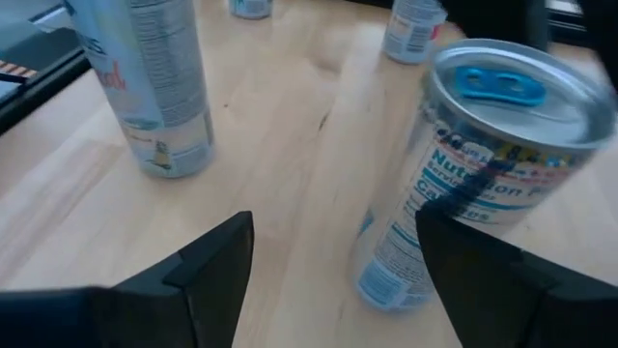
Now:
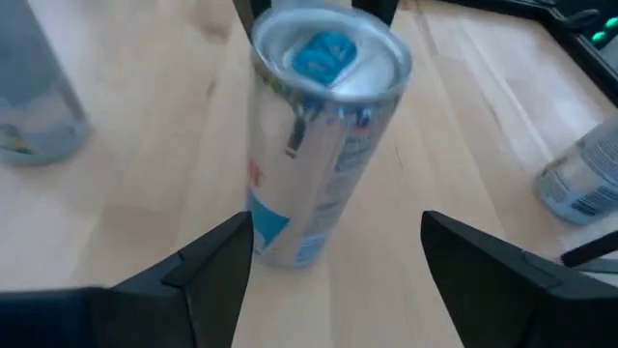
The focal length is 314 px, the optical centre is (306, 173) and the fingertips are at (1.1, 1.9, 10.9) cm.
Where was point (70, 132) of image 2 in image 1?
[203, 153]
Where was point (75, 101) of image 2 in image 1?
[210, 126]
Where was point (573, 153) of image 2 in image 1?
out of view
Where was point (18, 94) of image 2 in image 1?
[175, 117]
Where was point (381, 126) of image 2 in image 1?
[559, 180]
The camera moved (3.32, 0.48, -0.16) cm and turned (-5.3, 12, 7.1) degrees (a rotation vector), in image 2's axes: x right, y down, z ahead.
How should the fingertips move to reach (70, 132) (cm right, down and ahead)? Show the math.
In image 1: (203, 153)
Lens distortion: too large to triangulate
Depth ≈ 19.8 cm
Right of the camera ≈ -15.1 cm
Down from the camera ≈ -2.6 cm
From the fingertips = (right, down, depth) − fingertips = (-15.1, -2.6, 19.8) − (1.1, 1.9, 10.9) = (-16.2, -4.5, 8.9) cm
Between the fingers? no
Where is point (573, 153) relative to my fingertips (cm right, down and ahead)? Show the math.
In image 1: out of view, so can't triangulate
Depth ≈ 24.2 cm
Right of the camera ≈ 20.8 cm
Down from the camera ≈ -1.6 cm
From the fingertips = (right, down, depth) − fingertips = (20.8, -1.6, 24.2) − (1.1, 1.9, 10.9) = (19.7, -3.5, 13.3) cm
Between the fingers? no
